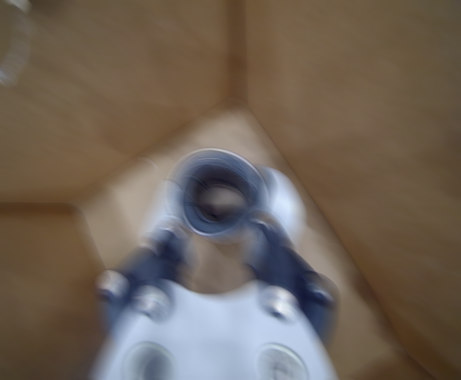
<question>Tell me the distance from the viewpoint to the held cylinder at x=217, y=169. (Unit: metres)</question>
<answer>Roughly 0.105 metres</answer>
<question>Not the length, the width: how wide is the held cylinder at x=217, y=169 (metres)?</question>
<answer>Roughly 0.049 metres</answer>
